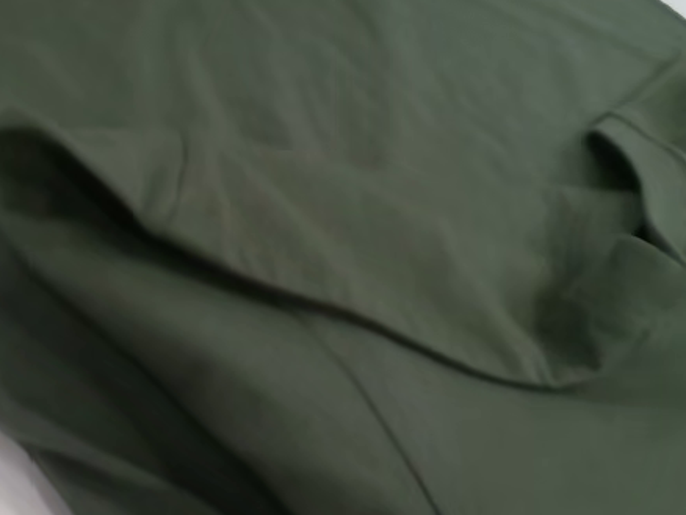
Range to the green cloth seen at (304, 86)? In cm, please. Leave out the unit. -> 37.6
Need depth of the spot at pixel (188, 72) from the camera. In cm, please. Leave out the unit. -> 35.3
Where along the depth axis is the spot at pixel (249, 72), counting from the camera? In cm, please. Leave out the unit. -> 36.9
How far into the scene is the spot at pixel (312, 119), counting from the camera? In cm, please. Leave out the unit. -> 36.2
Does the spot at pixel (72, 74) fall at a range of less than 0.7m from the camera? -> yes
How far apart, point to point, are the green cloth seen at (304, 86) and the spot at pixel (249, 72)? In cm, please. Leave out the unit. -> 2.3
